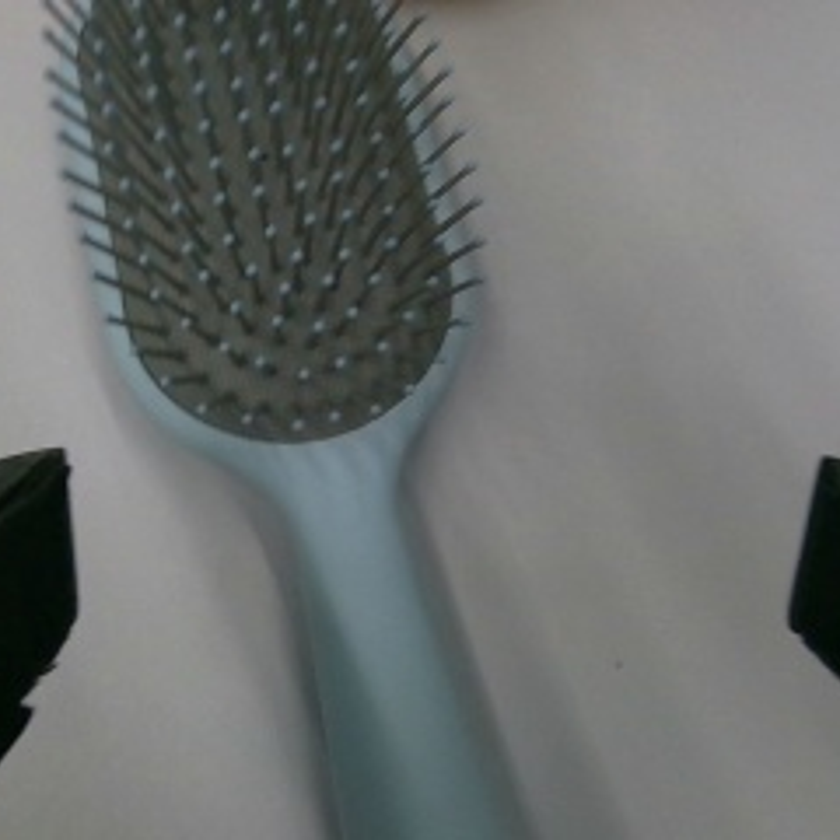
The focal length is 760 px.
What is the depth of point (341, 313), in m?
0.139
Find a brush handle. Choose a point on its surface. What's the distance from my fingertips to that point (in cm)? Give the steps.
Where the fingertips would meet: pixel (416, 464), depth ≈ 11.2 cm
Brush handle: pixel (411, 754), depth ≈ 14.2 cm
Forward = object depth − fingertip depth = 14.2 − 11.2 = 3.0 cm
Right of the fingertips ≈ 0.1 cm
Down from the fingertips ≈ 5.6 cm
Straight-line distance = √(forward² + right² + down²) = √(3.0² + 0.1² + 5.6²) = 6.4 cm
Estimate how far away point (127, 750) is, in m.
0.141
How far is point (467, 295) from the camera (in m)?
0.161
